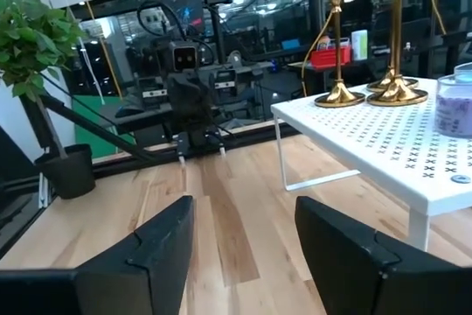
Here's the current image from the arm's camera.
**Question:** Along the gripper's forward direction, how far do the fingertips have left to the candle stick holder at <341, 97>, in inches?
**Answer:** Roughly 11.4 inches

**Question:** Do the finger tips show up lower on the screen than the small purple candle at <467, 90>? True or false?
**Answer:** True

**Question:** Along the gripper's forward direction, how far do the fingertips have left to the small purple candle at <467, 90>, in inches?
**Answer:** Roughly 5.2 inches

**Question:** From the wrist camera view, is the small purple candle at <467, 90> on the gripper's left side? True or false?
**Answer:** False

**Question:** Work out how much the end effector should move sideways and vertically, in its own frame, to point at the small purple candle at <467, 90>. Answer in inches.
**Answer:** 7.2 inches right / 1.2 inches up

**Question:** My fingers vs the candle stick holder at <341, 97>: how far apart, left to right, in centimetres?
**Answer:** 14.7 centimetres right

